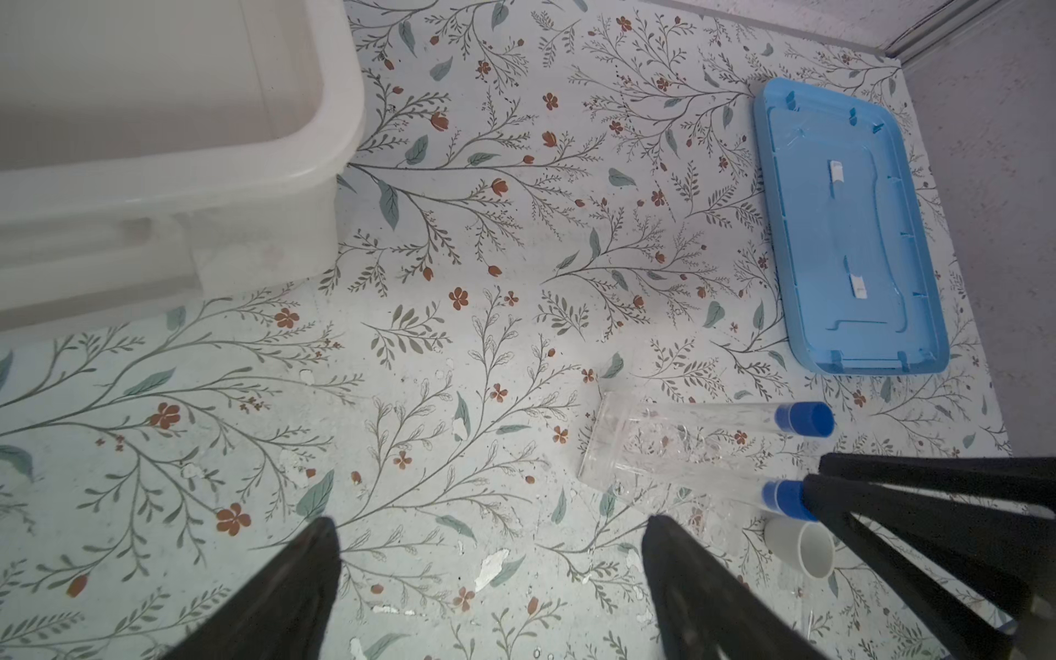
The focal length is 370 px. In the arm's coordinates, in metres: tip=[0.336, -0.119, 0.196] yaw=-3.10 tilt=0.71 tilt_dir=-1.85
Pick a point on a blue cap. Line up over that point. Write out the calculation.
Blue cap: at (804, 418)
Going straight down, the gripper lands at: (426, 452)
Offset right in the picture ≈ 0.160 m
Offset up in the picture ≈ 0.024 m
Picture right, in the arm's axes = (cos(yaw), sin(yaw)) = (cos(-3.10), sin(-3.10)) = (-0.999, -0.042)
Picture up, in the arm's axes = (-sin(yaw), cos(yaw)) = (0.042, -0.999)
Move = offset right · picture right + offset up · picture up = 0.160 · (-0.999, -0.042) + 0.024 · (0.042, -0.999) = (-0.159, -0.031) m
Target = tip + move = (0.336, -0.119) + (-0.159, -0.031) = (0.177, -0.150) m
Length of the move = √((-0.159)² + (-0.031)²) = 0.162 m
Lined up before the move (within 0.02 m)? 0.162 ≥ 0.02, so no
